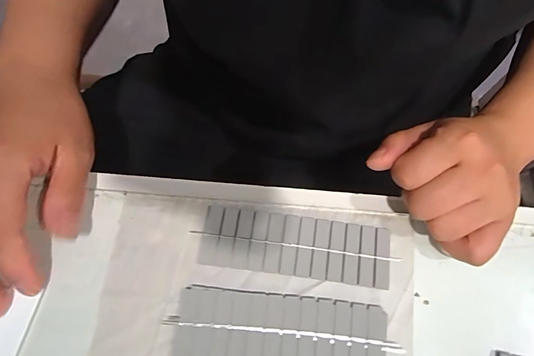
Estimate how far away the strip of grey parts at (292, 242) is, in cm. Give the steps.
Edges: (193, 231), (391, 259)
True size ≈ 13.6 cm
Apparent size = √((391 − 193)² + (259 − 231)²) = 200 px
Focal length ≈ 330 px
Distance = focal length × true size ÷ apparent size = 330 × 13.6 ÷ 200 = 22.4 cm
